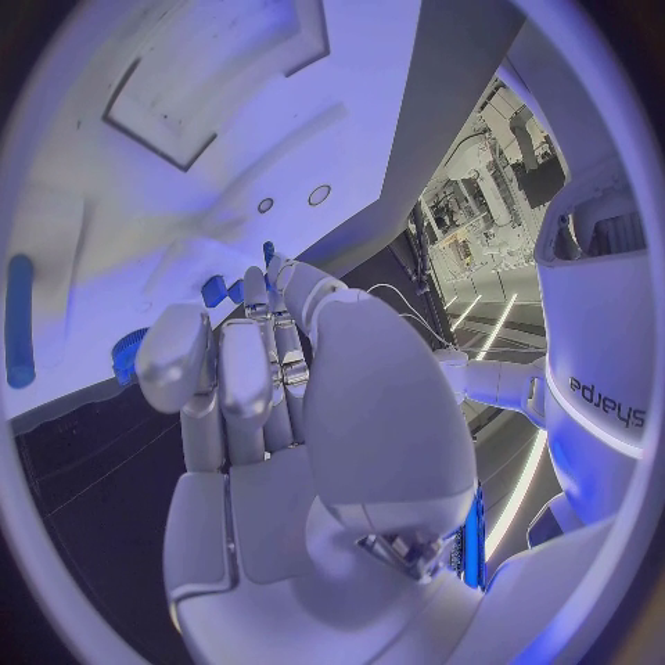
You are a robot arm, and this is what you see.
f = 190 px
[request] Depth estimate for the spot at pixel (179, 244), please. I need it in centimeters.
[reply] 9.9 cm
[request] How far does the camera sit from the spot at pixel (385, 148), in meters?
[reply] 0.138 m
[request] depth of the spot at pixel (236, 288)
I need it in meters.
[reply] 0.190 m
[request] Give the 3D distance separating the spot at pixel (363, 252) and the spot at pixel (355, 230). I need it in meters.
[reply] 0.221 m
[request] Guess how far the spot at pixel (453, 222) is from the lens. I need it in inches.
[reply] 103.0 in
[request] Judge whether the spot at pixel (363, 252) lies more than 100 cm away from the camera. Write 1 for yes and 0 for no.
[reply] 0
